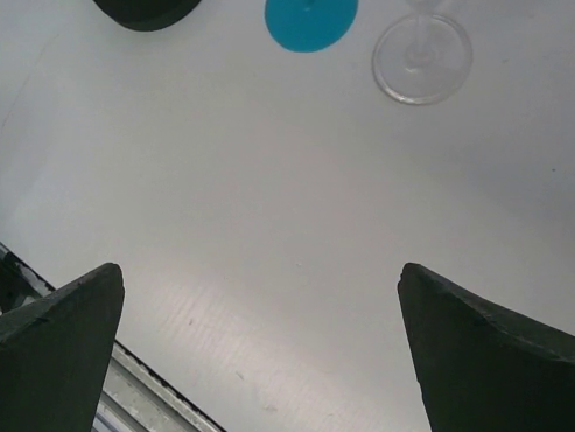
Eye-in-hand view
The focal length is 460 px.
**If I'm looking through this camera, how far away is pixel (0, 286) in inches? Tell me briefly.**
Estimated at 15.9 inches.

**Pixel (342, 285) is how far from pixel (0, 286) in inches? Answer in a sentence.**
I'd say 12.3 inches.

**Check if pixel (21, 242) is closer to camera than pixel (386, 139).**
no

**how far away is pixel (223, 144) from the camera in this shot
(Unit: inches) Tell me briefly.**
Close to 14.7 inches.

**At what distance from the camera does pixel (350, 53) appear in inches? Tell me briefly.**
Roughly 14.0 inches.

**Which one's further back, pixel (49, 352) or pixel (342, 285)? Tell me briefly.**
pixel (342, 285)

